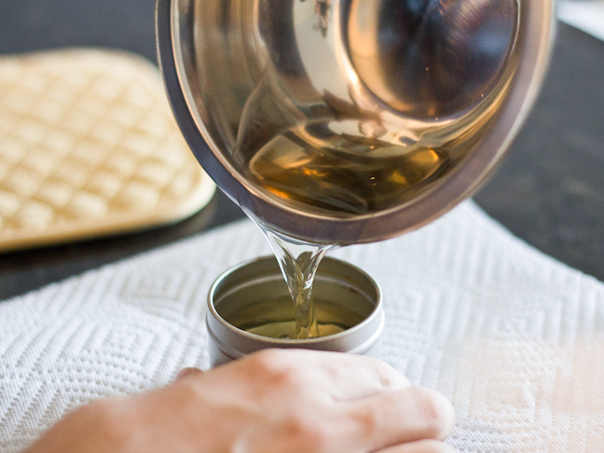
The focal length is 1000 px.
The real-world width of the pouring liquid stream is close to 23mm.
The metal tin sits 387mm from the camera.
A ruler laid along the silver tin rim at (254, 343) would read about 60mm.
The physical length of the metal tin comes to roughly 65mm.
